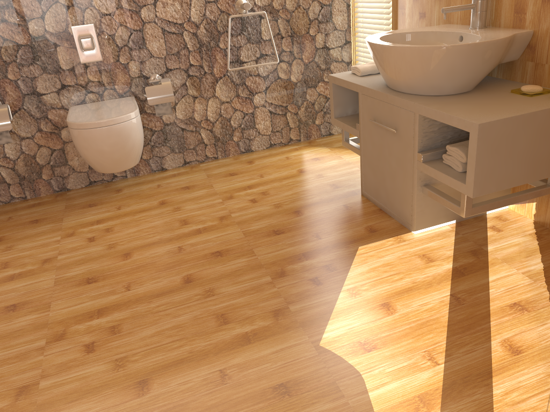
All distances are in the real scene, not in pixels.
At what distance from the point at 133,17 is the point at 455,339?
2.34 m

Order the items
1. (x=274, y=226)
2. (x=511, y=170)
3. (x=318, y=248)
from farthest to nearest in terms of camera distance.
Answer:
1. (x=274, y=226)
2. (x=318, y=248)
3. (x=511, y=170)

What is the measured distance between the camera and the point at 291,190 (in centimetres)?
262

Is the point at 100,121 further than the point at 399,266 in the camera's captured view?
Yes

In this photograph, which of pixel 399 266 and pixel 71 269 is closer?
pixel 399 266

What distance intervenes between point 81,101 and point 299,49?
4.52ft

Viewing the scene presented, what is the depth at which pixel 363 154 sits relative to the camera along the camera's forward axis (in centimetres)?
235

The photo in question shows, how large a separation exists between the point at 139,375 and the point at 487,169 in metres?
1.32

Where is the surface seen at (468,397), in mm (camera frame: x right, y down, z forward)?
(516, 513, 1272)

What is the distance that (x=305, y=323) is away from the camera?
5.27ft

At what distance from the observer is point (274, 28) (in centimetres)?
297

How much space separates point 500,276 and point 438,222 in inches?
15.9

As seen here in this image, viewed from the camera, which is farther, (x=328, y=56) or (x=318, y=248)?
(x=328, y=56)

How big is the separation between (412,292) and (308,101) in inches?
72.9

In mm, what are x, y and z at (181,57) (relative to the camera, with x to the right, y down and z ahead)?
(-558, -892, 2851)

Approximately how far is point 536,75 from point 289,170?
142 centimetres

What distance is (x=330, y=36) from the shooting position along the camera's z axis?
3.11 m

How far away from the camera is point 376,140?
2.19 m

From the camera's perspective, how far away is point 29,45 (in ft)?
8.44

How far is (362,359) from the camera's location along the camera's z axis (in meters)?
1.44

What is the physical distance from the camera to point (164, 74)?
2857 mm

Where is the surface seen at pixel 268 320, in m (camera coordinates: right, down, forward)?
(-0.02, 0.40, 1.64)

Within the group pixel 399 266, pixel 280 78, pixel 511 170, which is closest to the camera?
pixel 511 170
